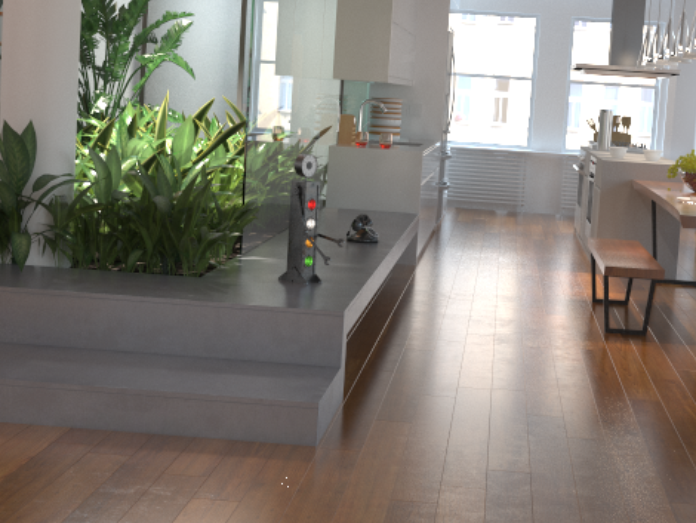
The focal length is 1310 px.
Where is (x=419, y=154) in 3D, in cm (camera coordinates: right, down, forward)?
(51, -76, 929)

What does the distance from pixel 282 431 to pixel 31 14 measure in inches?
91.3

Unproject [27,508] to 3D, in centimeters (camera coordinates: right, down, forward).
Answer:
(-89, 69, 377)

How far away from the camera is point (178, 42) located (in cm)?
926

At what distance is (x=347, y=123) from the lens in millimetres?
9766

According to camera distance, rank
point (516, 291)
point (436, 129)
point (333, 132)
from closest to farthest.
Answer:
1. point (516, 291)
2. point (333, 132)
3. point (436, 129)

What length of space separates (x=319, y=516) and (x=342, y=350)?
4.49 feet

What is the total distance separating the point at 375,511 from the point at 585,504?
2.20ft

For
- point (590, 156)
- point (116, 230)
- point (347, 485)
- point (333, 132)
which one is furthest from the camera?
point (590, 156)

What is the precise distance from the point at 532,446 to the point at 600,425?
46 cm

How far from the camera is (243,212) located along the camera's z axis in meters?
6.25

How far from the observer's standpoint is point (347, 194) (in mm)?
9394

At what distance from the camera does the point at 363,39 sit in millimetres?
9242

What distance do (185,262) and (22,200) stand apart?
2.51ft

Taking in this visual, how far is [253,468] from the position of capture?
4248 millimetres

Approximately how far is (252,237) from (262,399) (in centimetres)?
233

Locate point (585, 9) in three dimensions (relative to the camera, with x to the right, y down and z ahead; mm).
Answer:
(2564, -2719, 13970)

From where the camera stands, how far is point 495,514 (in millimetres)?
3890

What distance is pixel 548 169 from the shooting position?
46.7 feet

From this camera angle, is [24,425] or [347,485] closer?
[347,485]

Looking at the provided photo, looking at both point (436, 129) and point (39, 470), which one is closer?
point (39, 470)

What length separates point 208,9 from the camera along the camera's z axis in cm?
1001

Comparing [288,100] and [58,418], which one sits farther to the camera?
[288,100]
